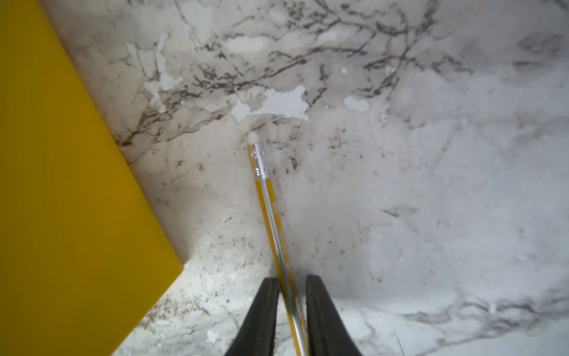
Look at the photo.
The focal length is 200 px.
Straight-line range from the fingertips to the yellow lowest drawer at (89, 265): 0.08 m.
